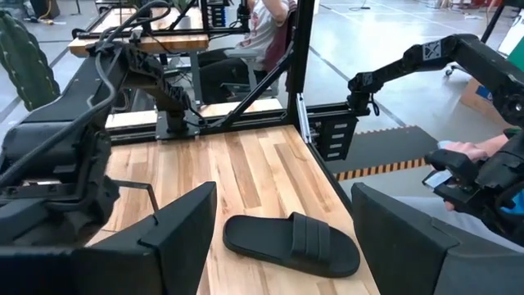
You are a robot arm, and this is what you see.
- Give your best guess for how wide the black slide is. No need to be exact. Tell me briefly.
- Roughly 4 inches.
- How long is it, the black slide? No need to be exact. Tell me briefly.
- Around 10 inches, longest side.
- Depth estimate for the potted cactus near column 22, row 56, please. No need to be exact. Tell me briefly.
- It's roughly 19 inches from the lens.
